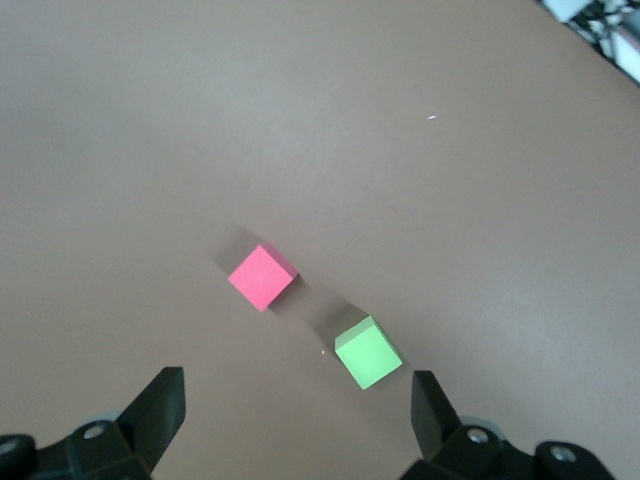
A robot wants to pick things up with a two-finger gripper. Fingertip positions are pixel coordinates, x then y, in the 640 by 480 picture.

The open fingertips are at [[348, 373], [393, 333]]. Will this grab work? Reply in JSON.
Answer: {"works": true}

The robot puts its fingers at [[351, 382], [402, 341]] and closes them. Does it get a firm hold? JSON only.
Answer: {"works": true}

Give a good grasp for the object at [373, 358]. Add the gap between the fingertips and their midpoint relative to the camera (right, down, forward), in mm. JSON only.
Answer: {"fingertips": [[342, 366], [392, 331]], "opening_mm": 80, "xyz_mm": [57, 136, 504]}

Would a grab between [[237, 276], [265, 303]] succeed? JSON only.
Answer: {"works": false, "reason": "too_narrow"}

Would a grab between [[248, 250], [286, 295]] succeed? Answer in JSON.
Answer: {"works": true}

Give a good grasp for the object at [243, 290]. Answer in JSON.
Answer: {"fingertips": [[243, 253], [287, 295]]}

